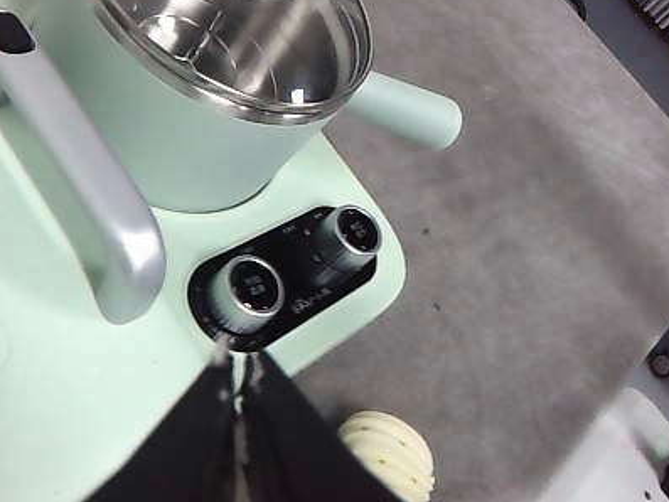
I'm trying to aim at the ridged bun at pixel [390, 453] — tell me the sideways and up/down shift. In centimeters, please. Spell it out. right eight centimetres, down twenty centimetres
How much more forward travel do the fingers need to be level with the ridged bun at pixel [390, 453]? In centimeters, please. Spell it out. twenty-three centimetres
